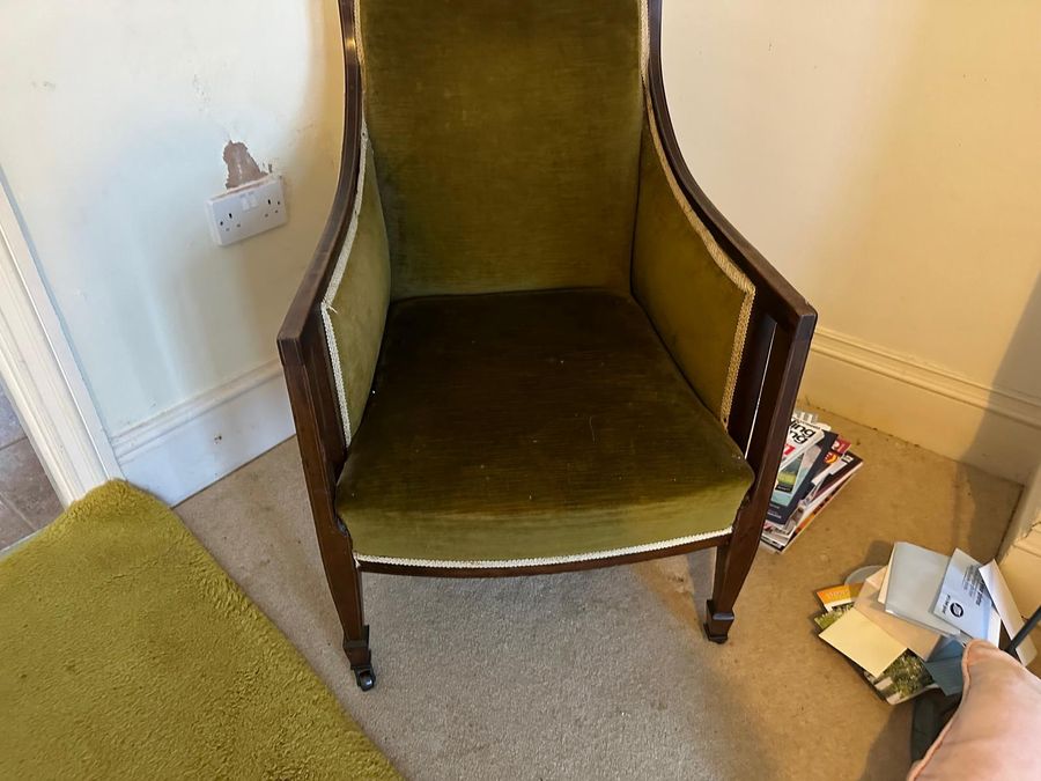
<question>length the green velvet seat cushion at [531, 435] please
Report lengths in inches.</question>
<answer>Around 19.6 inches, longest side.</answer>
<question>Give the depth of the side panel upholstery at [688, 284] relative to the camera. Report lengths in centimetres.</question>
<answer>Approximately 153.1 centimetres.</answer>
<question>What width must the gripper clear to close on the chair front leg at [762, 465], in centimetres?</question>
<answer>About 3.9 centimetres.</answer>
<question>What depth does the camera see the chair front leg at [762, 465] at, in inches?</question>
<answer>Somewhere near 56.2 inches.</answer>
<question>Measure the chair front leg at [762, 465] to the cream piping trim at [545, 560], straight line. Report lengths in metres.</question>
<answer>0.315 metres</answer>
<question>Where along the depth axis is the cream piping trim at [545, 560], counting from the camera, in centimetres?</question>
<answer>Approximately 144.6 centimetres.</answer>
